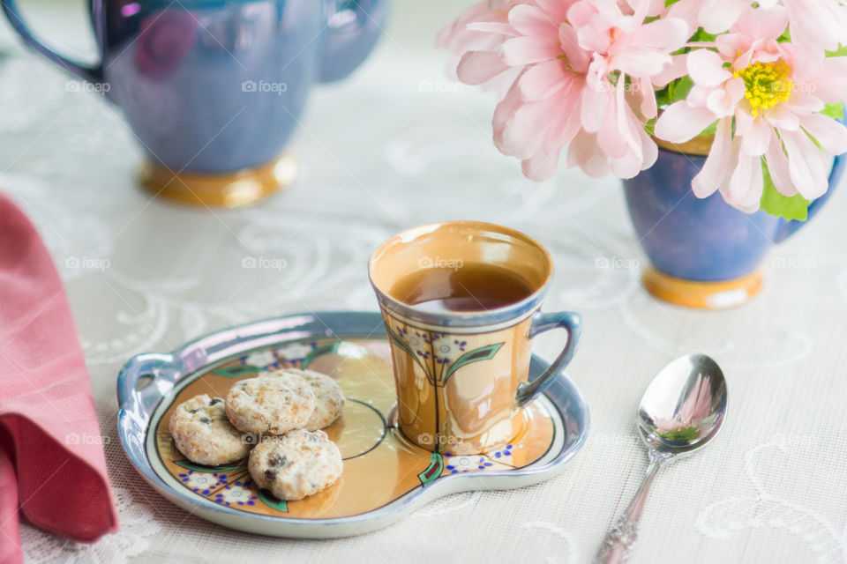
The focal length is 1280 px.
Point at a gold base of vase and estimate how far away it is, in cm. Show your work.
Pixel: (220, 183)
Opposite edges: (146, 187), (296, 176)
Size in pixels = sqrt((296 - 146)**2 + (187 - 176)**2) = 150 px
Actual size ~ 9.2 cm
Distance from the camera = focal length * actual size / size in pixels = 1280 * 9.2 / 150 = 78.5 cm
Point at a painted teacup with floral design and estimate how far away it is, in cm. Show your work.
Pixel: (466, 330)
Opposite edges: (460, 221), (471, 452)
Size in pixels = sqrt((471 - 460)**2 + (452 - 221)**2) = 231 px
Actual size ~ 9.8 cm
Distance from the camera = focal length * actual size / size in pixels = 1280 * 9.8 / 231 = 54.3 cm
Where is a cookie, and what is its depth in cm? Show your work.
Pixel: (296, 463)
Opposite edges: (249, 468), (341, 459)
Size in pixels = sqrt((341 - 249)**2 + (468 - 459)**2) = 92 px
Actual size ~ 3.7 cm
Distance from the camera = focal length * actual size / size in pixels = 1280 * 3.7 / 92 = 51.5 cm
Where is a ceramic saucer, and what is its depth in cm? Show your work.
Pixel: (357, 432)
Opposite edges: (121, 411), (576, 449)
Size in pixels = sqrt((576 - 121)**2 + (449 - 411)**2) = 457 px
Actual size ~ 19.7 cm
Distance from the camera = focal length * actual size / size in pixels = 1280 * 19.7 / 457 = 55.2 cm
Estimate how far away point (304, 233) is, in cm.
74.5
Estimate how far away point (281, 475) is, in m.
0.512
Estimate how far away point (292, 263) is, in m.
0.710
